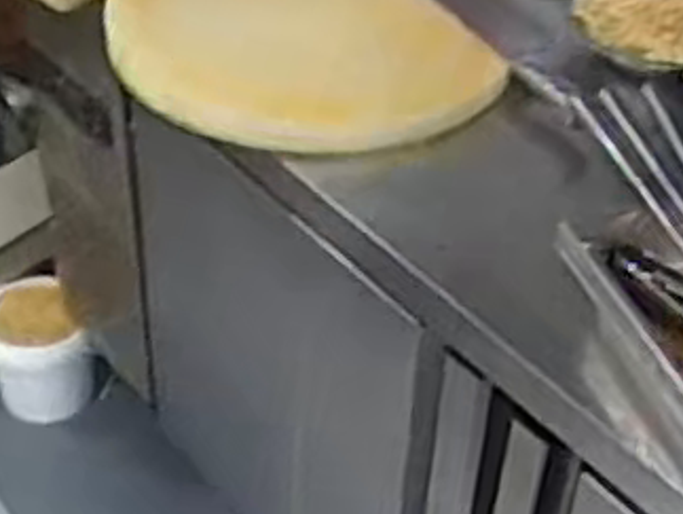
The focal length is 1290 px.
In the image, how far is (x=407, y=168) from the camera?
1166 mm

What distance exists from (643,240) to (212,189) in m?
0.464

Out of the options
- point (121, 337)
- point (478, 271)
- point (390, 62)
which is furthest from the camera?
point (121, 337)

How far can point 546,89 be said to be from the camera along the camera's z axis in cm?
119.6

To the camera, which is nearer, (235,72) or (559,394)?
(559,394)

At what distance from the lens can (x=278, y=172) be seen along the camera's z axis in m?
1.173

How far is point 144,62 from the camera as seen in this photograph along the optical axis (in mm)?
1162

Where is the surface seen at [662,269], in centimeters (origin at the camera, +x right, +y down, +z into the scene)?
(24.6, 1.0, 98.4)

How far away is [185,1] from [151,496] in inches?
31.92

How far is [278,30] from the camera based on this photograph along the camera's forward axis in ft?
4.056

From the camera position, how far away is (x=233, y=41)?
120.7 centimetres

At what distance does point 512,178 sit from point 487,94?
0.085 m

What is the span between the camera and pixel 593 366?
95.6cm

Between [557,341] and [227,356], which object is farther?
[227,356]

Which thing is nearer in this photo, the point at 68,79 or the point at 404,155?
the point at 404,155

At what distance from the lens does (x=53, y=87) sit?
154.3 cm

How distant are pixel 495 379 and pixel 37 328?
106.4cm

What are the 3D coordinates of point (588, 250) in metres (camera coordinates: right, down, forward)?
(0.185, -0.005, 0.960)

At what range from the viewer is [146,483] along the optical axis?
179.7cm

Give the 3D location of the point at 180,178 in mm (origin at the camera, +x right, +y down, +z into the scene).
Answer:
(-156, -76, 1263)

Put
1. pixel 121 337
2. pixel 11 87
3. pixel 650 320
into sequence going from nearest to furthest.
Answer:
pixel 650 320
pixel 121 337
pixel 11 87

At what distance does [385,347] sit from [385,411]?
0.110m

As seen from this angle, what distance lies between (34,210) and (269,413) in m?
0.562
